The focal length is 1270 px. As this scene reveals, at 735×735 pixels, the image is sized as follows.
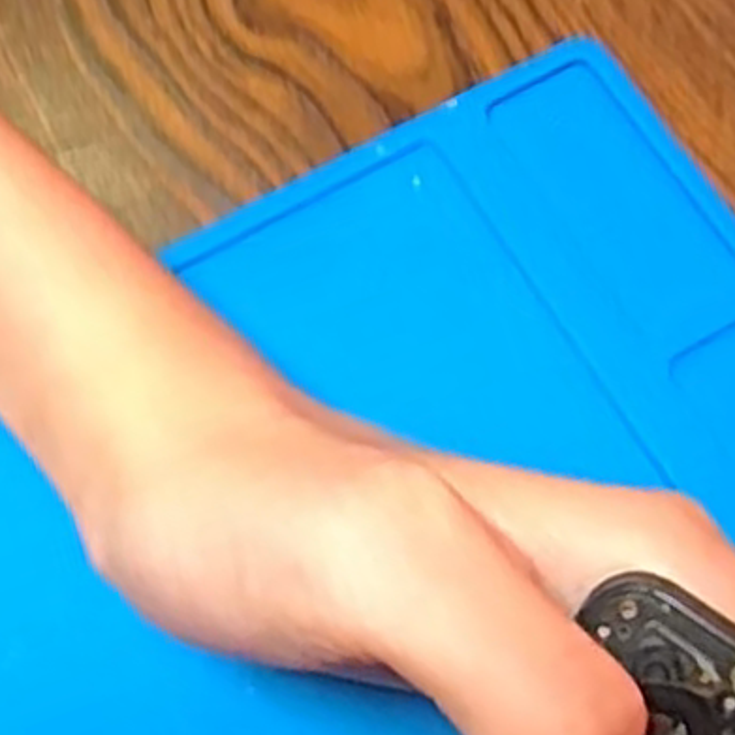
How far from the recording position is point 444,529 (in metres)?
0.144

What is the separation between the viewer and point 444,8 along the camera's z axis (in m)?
0.269

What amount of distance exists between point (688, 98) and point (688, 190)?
0.074 feet

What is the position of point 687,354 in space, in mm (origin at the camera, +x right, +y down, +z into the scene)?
(60, -3, 238)

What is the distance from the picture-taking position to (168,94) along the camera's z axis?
26.3 cm

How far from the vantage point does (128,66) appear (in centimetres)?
26.6

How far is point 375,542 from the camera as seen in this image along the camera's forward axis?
0.143m

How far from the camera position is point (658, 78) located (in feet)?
0.857

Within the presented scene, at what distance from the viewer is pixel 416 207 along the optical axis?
0.823ft

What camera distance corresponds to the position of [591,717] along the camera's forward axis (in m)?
0.134

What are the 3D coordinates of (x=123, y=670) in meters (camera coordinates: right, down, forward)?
(-0.043, 0.053, 0.227)

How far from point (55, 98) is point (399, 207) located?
7.8 cm

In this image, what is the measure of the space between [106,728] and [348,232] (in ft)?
0.334

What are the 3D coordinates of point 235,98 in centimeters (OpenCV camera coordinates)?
(-2.8, -5.6, 26.2)

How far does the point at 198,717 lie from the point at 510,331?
9.0cm

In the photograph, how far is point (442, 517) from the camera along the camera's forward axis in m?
0.145
